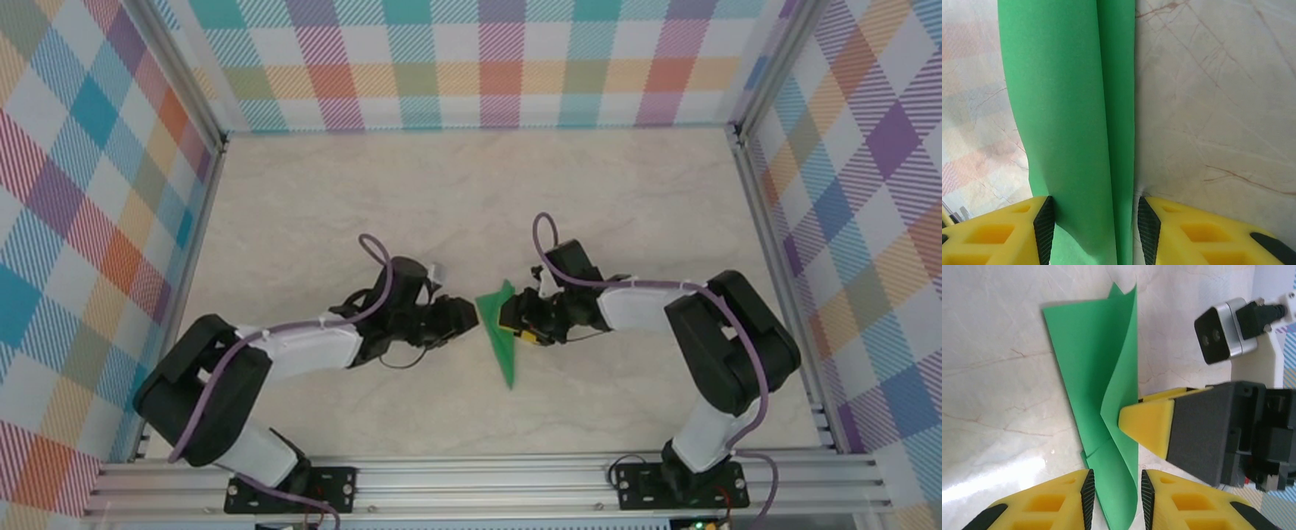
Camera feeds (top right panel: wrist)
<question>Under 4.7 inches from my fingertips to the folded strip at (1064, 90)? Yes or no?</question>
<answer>yes</answer>
